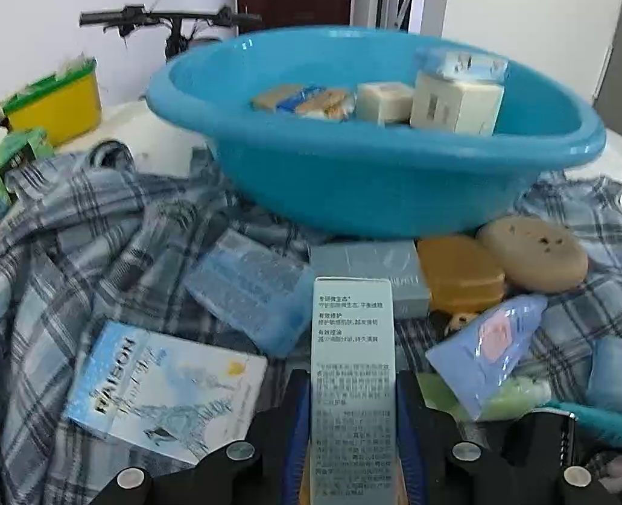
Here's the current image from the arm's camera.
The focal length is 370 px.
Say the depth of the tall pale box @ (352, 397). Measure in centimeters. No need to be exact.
11

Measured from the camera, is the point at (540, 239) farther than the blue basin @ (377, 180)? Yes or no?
yes

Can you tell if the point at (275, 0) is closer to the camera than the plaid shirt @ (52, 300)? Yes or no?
no

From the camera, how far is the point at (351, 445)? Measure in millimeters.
105

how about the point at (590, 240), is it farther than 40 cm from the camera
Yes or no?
no

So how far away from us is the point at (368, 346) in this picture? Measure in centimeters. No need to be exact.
12

